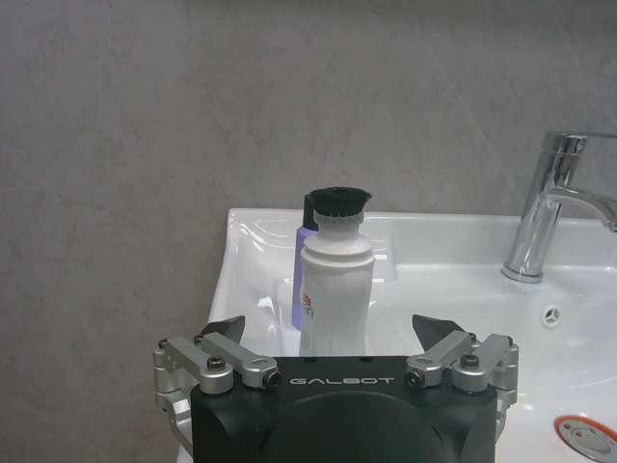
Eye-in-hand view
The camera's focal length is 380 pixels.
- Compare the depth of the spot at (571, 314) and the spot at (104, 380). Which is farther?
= spot at (104, 380)
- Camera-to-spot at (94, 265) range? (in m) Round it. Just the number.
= 0.50
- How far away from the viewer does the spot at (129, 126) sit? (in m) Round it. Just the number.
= 0.45
